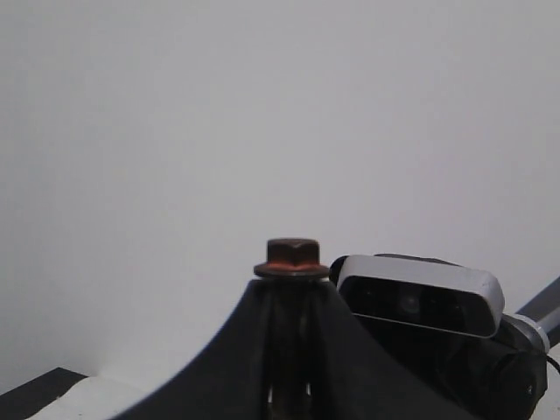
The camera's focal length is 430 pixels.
farther-by the spot at pixel (410, 231) vs the spot at pixel (234, 379) ... 543 mm
the spot at pixel (245, 114) camera distance ... 656 mm
the spot at pixel (371, 178) camera distance ... 622 mm
the spot at pixel (459, 180)-the spot at pixel (73, 396) closer to camera ... the spot at pixel (459, 180)
the spot at pixel (275, 138) distance to camera ... 649 mm
